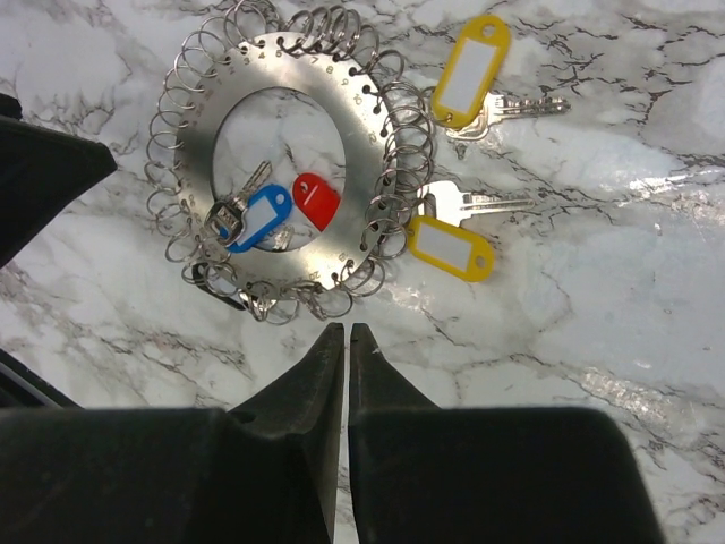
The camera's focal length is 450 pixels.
Relative to the gripper, the silver key located at <457, 206> is on the right.
The side-to-side move that centers the gripper on the red tag located at <318, 201> is 18 mm left.
Along the gripper's pointing direction, the silver key located at <457, 206> lies ahead of the fingertips by 78 mm.
The yellow tag located at <484, 40> lies ahead of the gripper tips, along the gripper axis, by 121 mm.
For the fingers to line up with the yellow tag located at <484, 40>, the hand should shift 59 mm right.
